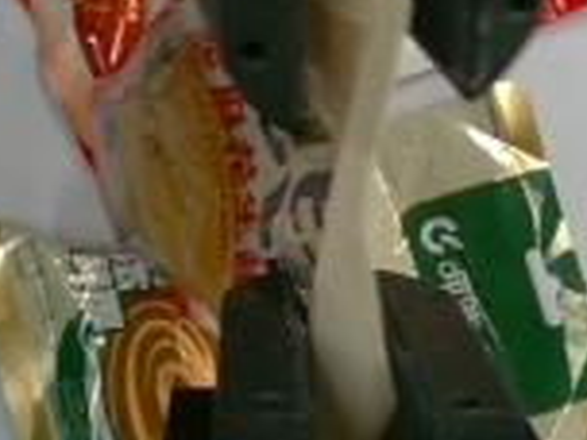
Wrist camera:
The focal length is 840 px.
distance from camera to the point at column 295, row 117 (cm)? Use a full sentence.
The camera sees the point at column 295, row 117 at a depth of 9.4 cm.
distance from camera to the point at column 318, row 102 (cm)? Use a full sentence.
The camera sees the point at column 318, row 102 at a depth of 9.5 cm.
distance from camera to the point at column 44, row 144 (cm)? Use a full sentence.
The camera sees the point at column 44, row 144 at a depth of 25.2 cm.
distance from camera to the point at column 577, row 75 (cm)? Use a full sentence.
The camera sees the point at column 577, row 75 at a depth of 30.7 cm.
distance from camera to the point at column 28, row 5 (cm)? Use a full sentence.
The camera sees the point at column 28, row 5 at a depth of 26.1 cm.
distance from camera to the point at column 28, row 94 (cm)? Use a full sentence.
The camera sees the point at column 28, row 94 at a depth of 25.5 cm.
